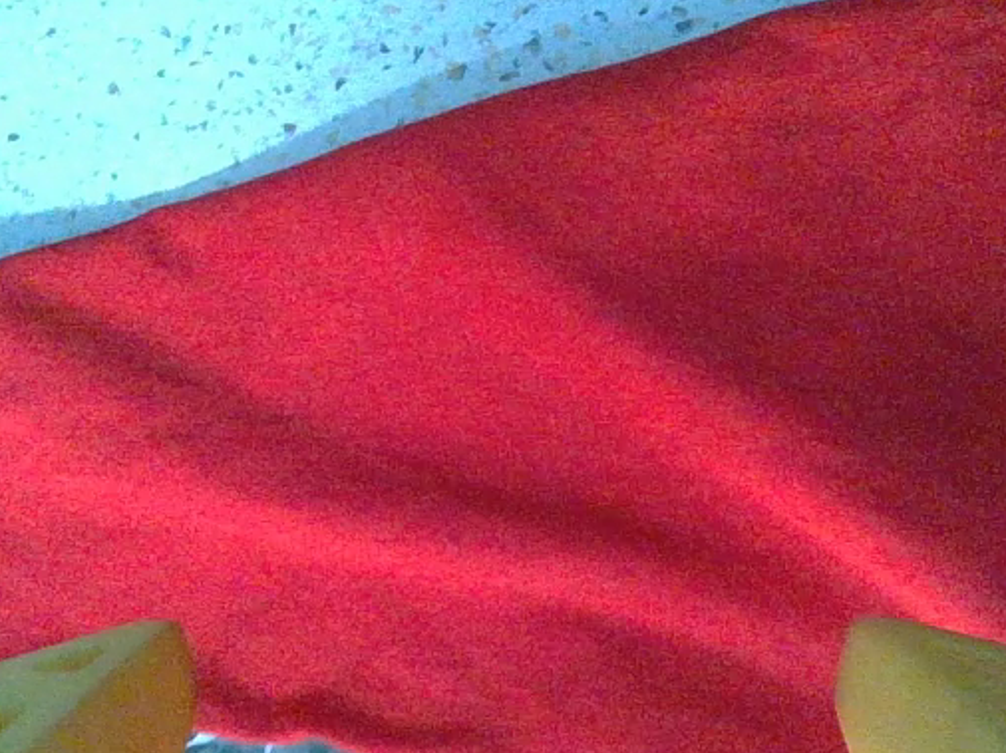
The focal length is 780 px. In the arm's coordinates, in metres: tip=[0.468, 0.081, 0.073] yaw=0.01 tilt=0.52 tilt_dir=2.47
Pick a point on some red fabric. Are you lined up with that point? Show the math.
Red fabric: pixel (513, 432)
Where the gripper would land: (632, 523)
Offset right in the picture: about -0.023 m
Offset up in the picture: about 0.015 m
Picture right, in the arm's axes = (cos(yaw), sin(yaw)) = (cos(0.01), sin(0.01)) = (1.000, 0.010)
Picture up, in the arm's axes = (-sin(yaw), cos(yaw)) = (-0.010, 1.000)
Move = offset right * picture right + offset up * picture up = -0.023 * (1.000, 0.010) + 0.015 * (-0.010, 1.000) = (-0.023, 0.015) m
Target = tip + move = (0.468, 0.081) + (-0.023, 0.015) = (0.445, 0.096) m
Length of the move = sqrt((-0.023)^2 + 0.015^2) = 0.027 m
Lined up (within 0.02 m)? 0.027 >= 0.02, so no
